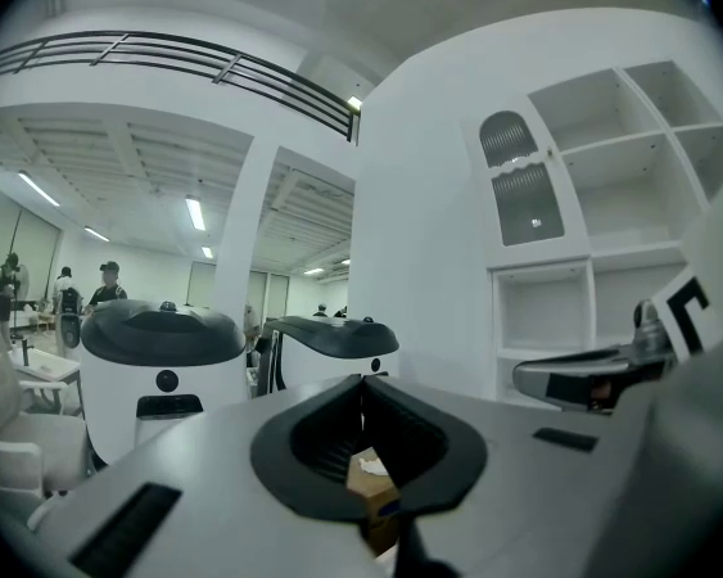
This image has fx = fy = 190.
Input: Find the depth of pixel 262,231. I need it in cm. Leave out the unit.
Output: 333.2
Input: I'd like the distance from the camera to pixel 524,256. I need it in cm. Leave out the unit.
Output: 44.6
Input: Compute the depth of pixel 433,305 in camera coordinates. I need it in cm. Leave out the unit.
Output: 98.7
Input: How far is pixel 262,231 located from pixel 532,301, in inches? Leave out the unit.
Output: 152.7
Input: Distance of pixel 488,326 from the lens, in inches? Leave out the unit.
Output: 21.1
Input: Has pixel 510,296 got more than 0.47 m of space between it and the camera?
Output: Yes
